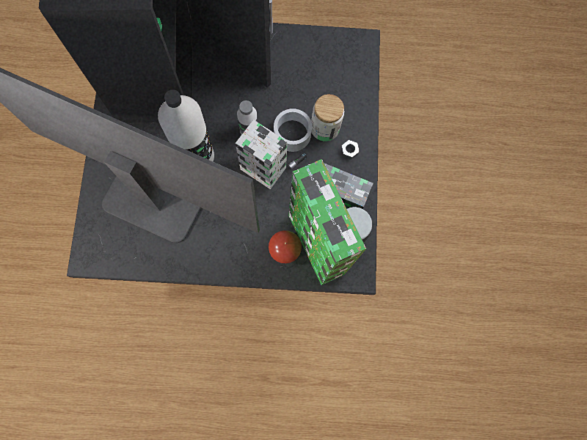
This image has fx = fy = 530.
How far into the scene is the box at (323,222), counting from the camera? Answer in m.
From the look of it, the box at (323,222) is 0.95 metres from the camera.
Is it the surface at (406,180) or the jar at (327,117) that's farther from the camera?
Seen from the camera, of the surface at (406,180) and the jar at (327,117) the further one is the surface at (406,180).
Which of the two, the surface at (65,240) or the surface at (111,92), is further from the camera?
Comparing how far the surface at (65,240) and the surface at (111,92) are from the camera, the farther is the surface at (65,240).
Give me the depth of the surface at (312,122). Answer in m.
From where the picture was taken, the surface at (312,122) is about 1.29 metres away.
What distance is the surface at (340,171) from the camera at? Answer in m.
The camera is separated from the surface at (340,171) by 1.23 metres.
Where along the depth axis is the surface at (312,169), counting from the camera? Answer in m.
The surface at (312,169) is at a depth of 0.98 metres.
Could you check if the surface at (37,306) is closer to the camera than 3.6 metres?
Yep
